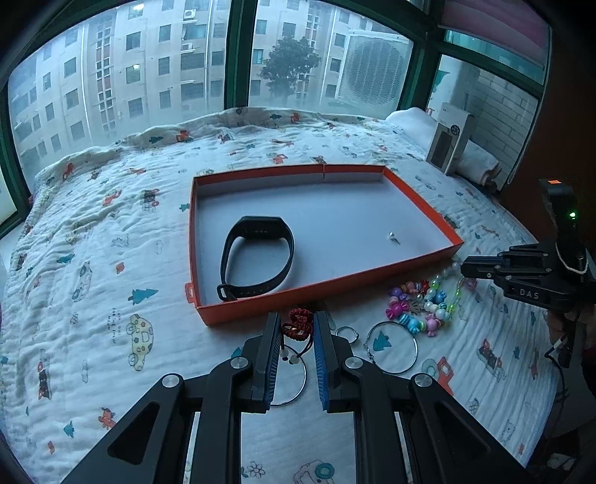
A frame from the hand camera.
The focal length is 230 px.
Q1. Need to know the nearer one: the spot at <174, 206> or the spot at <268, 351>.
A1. the spot at <268, 351>

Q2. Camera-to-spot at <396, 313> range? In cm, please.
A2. about 18.8 cm

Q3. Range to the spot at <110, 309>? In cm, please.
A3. about 15.7 cm

